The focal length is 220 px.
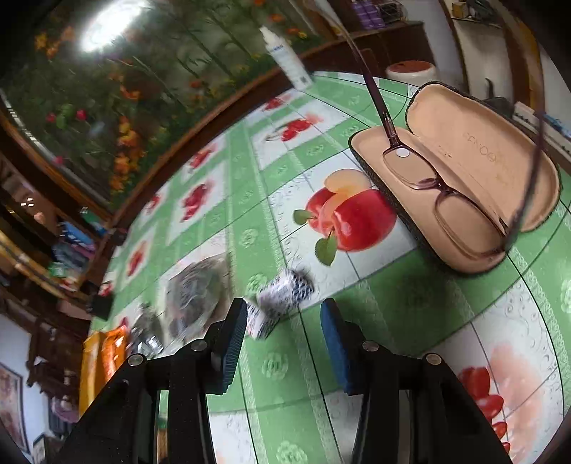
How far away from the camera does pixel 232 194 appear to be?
0.286 metres

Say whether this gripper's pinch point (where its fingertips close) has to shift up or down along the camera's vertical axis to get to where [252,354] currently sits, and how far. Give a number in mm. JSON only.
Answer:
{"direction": "down", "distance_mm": 44}

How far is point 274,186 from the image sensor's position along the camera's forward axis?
0.239 metres

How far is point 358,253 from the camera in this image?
144 mm

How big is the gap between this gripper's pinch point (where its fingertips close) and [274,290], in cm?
1.8

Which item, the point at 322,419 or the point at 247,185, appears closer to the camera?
the point at 322,419

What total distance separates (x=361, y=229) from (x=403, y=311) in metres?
0.067

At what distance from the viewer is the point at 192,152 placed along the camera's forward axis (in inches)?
42.59

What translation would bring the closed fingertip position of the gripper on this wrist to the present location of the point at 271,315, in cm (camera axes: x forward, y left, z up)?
(1.6, 0.9, -1.1)

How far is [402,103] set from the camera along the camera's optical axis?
0.177 metres

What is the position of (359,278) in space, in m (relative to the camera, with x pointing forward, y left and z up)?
(0.135, -0.050, -0.021)

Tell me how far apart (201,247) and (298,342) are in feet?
0.588

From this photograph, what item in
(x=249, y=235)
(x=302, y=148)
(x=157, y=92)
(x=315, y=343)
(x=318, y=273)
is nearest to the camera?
(x=315, y=343)

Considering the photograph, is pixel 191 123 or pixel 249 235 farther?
pixel 191 123

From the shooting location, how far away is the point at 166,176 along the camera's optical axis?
44.34 inches

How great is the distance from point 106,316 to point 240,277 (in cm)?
42.7

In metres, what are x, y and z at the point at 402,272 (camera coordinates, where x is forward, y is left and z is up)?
(0.120, -0.074, -0.016)

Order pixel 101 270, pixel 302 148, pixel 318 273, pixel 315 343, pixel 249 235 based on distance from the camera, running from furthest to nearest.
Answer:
pixel 101 270, pixel 302 148, pixel 249 235, pixel 318 273, pixel 315 343

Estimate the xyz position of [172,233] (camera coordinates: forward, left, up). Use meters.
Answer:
(0.341, 0.187, 0.022)

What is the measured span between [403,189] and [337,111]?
194mm

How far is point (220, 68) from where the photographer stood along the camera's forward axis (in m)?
0.860

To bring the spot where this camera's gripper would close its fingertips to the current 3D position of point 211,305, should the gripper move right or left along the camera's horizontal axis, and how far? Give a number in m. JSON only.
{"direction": "left", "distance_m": 0.054}

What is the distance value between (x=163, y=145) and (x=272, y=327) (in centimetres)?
131.8

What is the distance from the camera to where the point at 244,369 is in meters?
0.144

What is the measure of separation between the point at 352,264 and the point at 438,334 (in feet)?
0.244

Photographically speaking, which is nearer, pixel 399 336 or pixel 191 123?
pixel 399 336

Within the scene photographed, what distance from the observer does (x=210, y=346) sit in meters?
0.077
